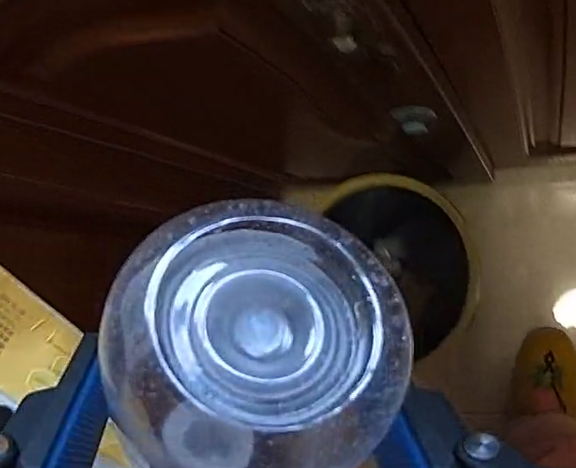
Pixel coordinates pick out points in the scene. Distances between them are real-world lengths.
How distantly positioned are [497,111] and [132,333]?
47.1 cm

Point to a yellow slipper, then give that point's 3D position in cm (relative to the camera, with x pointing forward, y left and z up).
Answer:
(546, 371), at (68.2, -37.6, -20.0)

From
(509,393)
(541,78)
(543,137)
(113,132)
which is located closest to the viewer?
(541,78)

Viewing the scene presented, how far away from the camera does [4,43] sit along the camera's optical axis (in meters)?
0.279

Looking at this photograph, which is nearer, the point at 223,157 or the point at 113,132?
the point at 113,132

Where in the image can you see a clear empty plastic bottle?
(253, 353)

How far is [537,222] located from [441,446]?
2.467ft

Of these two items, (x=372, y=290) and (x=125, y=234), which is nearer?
(x=372, y=290)

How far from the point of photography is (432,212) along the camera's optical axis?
0.661m

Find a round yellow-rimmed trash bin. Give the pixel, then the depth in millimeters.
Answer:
[429, 267], 751 millimeters

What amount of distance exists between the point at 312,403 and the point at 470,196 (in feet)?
2.526

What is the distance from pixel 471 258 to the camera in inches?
22.60

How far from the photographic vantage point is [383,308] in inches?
3.58

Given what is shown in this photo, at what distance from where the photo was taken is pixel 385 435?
0.290 feet

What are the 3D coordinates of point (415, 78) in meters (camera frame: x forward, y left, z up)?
(0.356, -0.092, 0.109)

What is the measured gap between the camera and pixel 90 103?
0.425 m

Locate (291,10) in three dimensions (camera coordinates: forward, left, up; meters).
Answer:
(0.261, -0.003, 0.117)

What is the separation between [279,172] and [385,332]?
66.7cm

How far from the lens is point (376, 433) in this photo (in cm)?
8.7

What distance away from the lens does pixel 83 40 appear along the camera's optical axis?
293 millimetres
